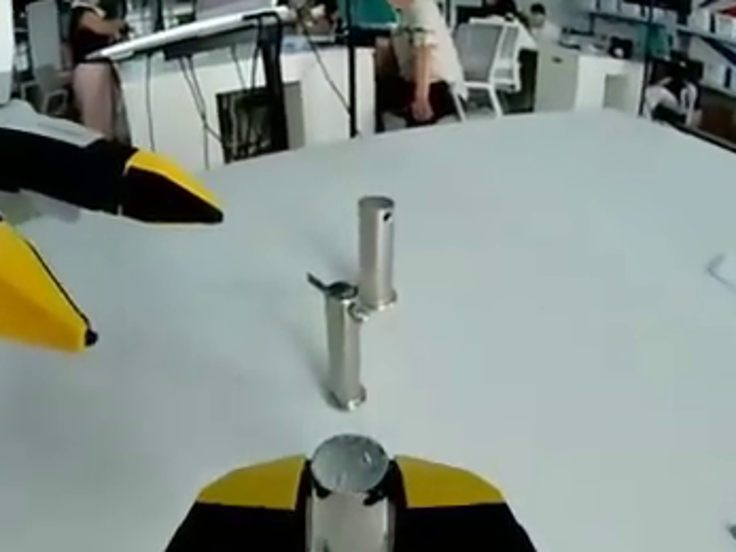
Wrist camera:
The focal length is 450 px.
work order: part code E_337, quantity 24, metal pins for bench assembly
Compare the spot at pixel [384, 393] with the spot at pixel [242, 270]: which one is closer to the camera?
The spot at pixel [384, 393], it seems.
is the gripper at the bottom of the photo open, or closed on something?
closed on a metal cylinder
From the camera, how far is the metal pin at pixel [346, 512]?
It's about 11.0 centimeters away.
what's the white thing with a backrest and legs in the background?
an office chair
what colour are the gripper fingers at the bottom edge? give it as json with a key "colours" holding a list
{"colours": ["yellow", "black"]}
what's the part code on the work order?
E_337
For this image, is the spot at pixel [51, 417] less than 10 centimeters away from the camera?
No.
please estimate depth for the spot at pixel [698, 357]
Around 21.6 centimeters.
